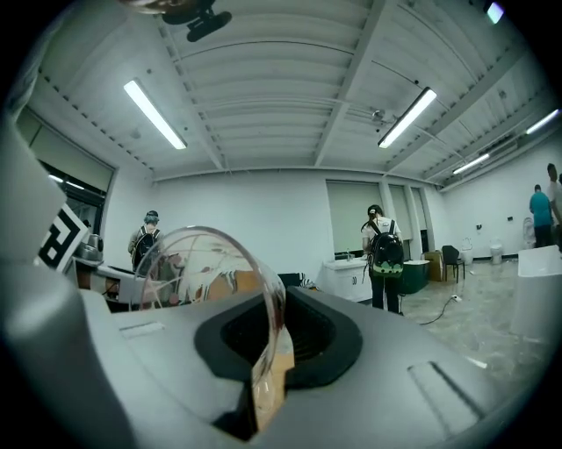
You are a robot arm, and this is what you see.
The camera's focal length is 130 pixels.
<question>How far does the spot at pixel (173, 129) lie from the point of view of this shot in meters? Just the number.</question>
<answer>1.13</answer>
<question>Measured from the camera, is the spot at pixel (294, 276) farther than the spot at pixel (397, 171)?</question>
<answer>Nope.</answer>
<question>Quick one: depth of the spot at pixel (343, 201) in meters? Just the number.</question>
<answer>2.65</answer>
